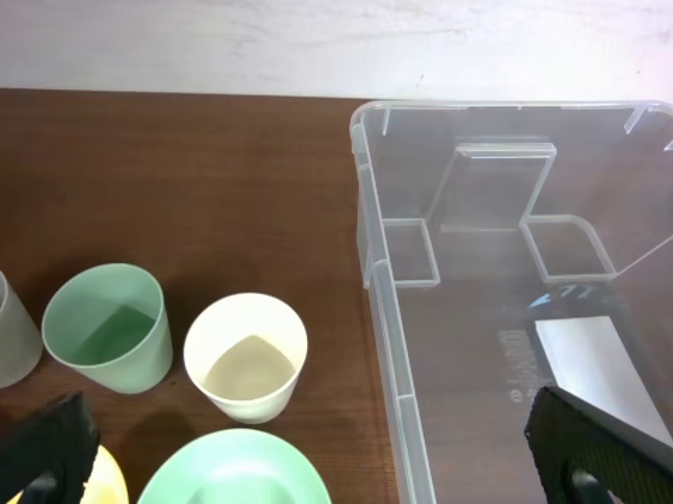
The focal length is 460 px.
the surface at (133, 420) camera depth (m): 0.33
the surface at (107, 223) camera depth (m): 0.44
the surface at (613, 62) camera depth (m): 0.57
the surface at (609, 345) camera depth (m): 0.40
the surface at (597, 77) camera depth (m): 0.58
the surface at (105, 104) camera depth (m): 0.55
